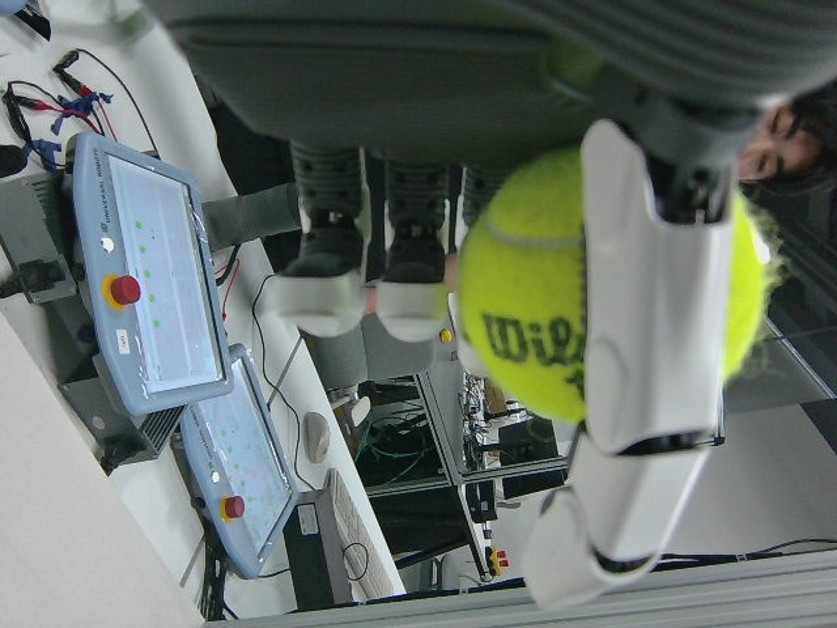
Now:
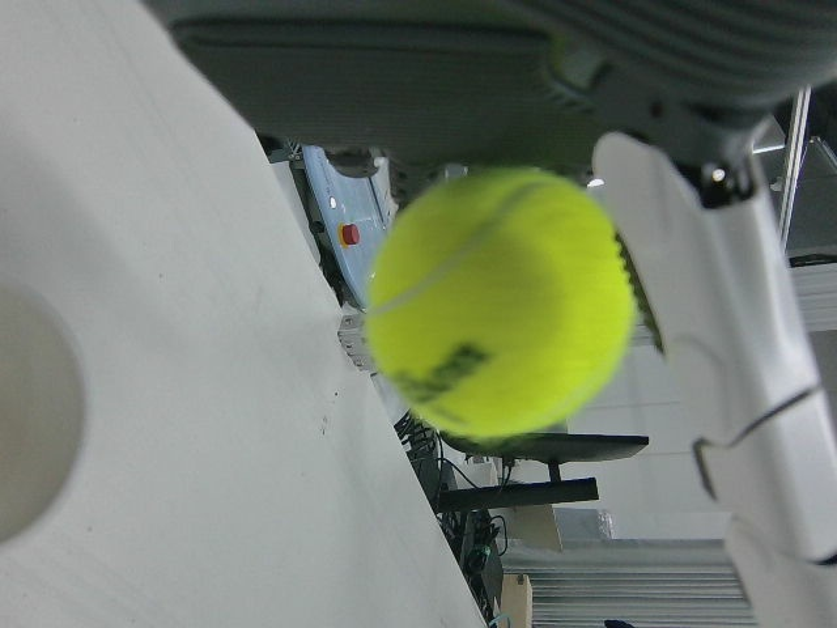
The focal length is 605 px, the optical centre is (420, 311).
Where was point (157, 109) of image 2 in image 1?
out of view
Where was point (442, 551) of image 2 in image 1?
out of view
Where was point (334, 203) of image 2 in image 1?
[216, 477]
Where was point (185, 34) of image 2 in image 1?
on the gripper
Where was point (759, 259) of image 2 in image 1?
moved
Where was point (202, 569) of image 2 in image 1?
out of view
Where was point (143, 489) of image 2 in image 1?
out of view
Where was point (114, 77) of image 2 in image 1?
out of view
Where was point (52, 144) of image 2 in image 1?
out of view
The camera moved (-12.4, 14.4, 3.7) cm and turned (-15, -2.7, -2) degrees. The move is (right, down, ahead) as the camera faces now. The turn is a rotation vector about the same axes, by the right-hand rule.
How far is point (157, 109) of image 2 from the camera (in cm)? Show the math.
In image 1: out of view, so can't triangulate
Depth ≈ 43.1 cm
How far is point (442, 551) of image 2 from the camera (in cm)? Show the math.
In image 1: out of view, so can't triangulate
Depth ≈ 102.0 cm
